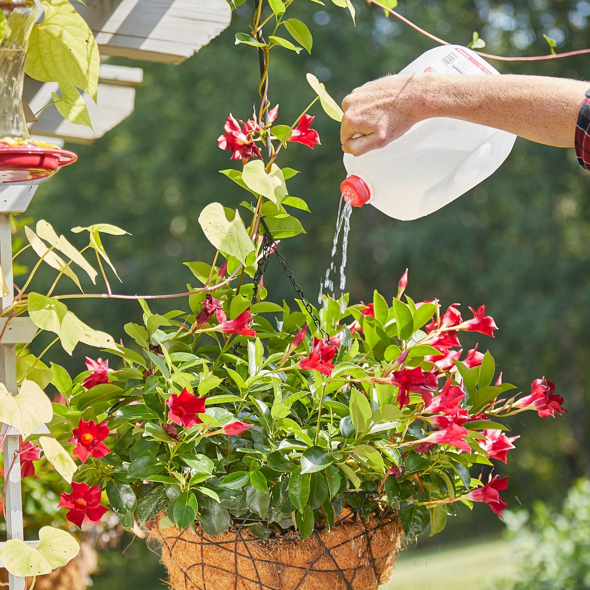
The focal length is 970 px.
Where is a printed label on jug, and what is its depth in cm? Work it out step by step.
Pixel: (458, 63)
Opposite edges: (429, 65), (491, 72)
Size in the image = sqrt((491 - 429)^2 + (72 - 65)^2) = 62 px
Real size: about 8.2 cm
Depth = focal length * real size / size in the image = 970 * 8.2 / 62 = 128.3 cm
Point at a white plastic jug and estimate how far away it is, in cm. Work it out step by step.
Pixel: (429, 153)
Opposite edges: (378, 209), (498, 72)
Size in the image = sqrt((498 - 378)^2 + (209 - 72)^2) = 182 px
Real size: about 24.7 cm
Depth = focal length * real size / size in the image = 970 * 24.7 / 182 = 131.6 cm
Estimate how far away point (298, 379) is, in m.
1.153
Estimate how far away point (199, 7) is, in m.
1.426
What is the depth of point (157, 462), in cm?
104.5
